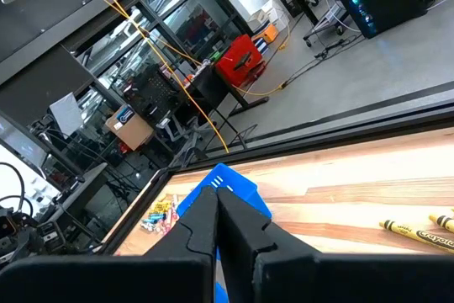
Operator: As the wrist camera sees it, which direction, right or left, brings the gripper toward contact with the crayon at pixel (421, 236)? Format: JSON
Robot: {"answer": "right"}
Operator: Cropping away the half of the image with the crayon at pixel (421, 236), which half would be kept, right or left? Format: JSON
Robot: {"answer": "left"}
